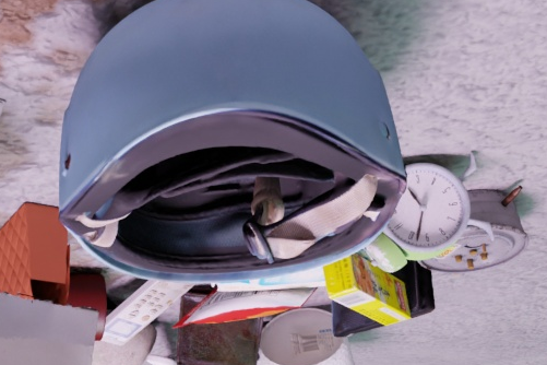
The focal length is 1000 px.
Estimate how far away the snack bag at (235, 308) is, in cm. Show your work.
Opposite edges: (174, 325), (314, 289)
True size across the view ≈ 15.3 cm
Size in the image = √((314 − 174)² + (325 − 289)²) = 145 px
Depth = focal length × true size / size in the image = 1000 × 15.3 / 145 = 105.5 cm
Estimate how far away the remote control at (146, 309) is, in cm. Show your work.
Opposite edges: (101, 341), (174, 281)
True size across the view ≈ 10.6 cm
Size in the image = √((174 − 101)² + (341 − 281)²) = 94 px
Depth = focal length × true size / size in the image = 1000 × 10.6 / 94 = 112.8 cm
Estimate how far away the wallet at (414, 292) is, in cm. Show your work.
Opposite edges: (331, 313), (432, 284)
True size across the view ≈ 11.0 cm
Size in the image = √((432 − 331)² + (313 − 284)²) = 105 px
Depth = focal length × true size / size in the image = 1000 × 11.0 / 105 = 104.8 cm
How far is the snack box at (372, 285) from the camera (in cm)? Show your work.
Opposite edges: (323, 269), (410, 312)
True size across the view ≈ 9.2 cm
Size in the image = √((410 − 323)² + (312 − 269)²) = 97 px
Depth = focal length × true size / size in the image = 1000 × 9.2 / 97 = 94.8 cm
